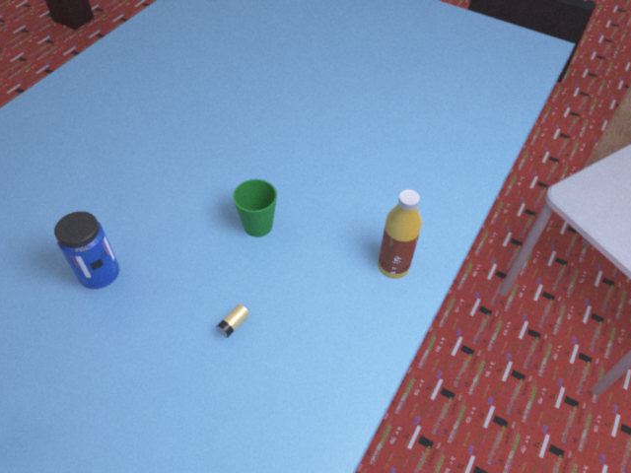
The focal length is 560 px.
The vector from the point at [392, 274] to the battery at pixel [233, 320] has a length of 10.9in.
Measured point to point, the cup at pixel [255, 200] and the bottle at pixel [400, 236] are 11.2in apart.
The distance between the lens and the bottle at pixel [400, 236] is 34.1in.
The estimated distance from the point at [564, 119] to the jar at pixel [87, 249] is 80.0in.
